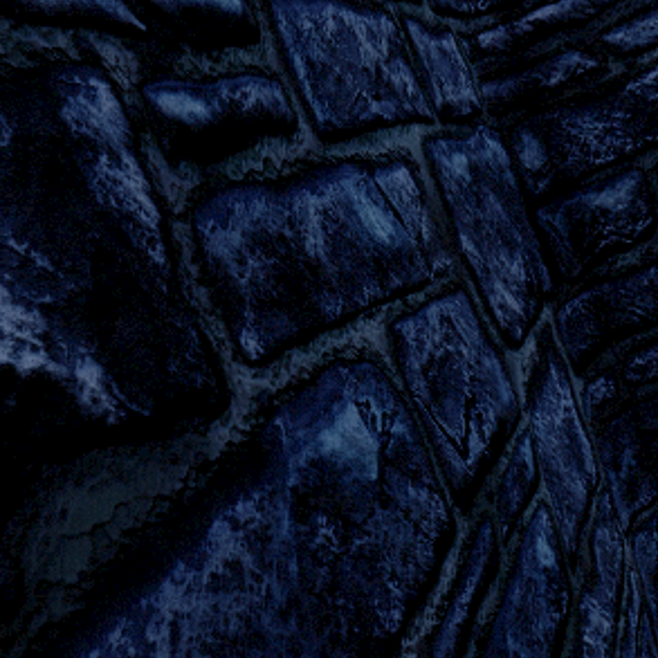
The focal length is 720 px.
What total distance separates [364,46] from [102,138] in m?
1.28

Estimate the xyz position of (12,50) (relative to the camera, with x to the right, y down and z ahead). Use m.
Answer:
(-0.45, -0.39, 1.06)

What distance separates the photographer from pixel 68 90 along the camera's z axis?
44.6 inches

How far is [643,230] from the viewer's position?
11.8ft

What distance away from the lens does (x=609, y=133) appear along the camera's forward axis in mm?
3546

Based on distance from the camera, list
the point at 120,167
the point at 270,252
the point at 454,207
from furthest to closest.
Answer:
the point at 454,207 → the point at 270,252 → the point at 120,167

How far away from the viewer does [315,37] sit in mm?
1954

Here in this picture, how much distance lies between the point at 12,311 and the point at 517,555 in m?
1.73

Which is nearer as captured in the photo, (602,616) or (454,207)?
(454,207)

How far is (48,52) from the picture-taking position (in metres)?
1.12

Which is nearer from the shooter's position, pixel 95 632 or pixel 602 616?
pixel 95 632

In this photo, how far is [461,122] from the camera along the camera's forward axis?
9.45 ft

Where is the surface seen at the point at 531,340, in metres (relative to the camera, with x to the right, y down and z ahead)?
(0.80, 0.06, 2.90)

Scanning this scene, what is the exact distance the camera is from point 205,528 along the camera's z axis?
109 cm

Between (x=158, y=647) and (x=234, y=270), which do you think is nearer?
(x=158, y=647)

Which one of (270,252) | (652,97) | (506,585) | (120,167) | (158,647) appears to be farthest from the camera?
(652,97)

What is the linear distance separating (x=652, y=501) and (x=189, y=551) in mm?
3325

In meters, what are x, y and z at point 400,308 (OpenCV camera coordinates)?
(0.19, -0.04, 1.93)

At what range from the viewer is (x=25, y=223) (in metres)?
0.99

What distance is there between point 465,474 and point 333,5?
136 centimetres

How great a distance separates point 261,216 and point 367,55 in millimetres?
972

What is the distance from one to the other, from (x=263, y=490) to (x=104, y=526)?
35 cm

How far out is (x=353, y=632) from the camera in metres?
1.33
